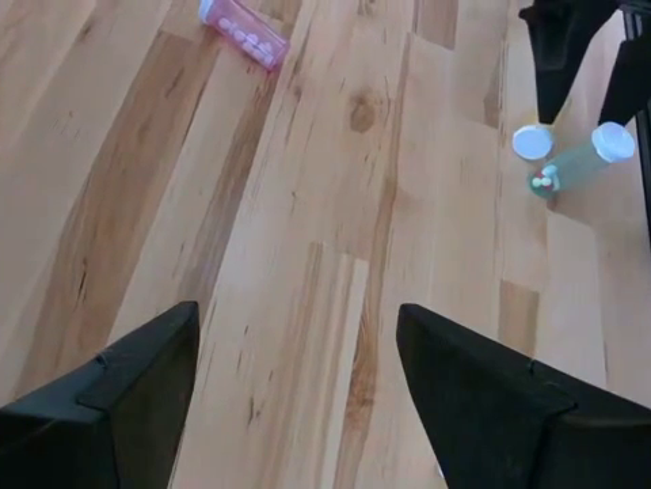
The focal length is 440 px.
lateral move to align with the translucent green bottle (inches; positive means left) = -8.1
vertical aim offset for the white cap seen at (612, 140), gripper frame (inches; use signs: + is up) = +1.0
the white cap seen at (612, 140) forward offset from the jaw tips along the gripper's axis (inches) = 7.5
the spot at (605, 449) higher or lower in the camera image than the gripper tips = lower
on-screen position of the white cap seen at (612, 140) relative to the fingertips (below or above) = above
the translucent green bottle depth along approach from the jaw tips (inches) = 8.4
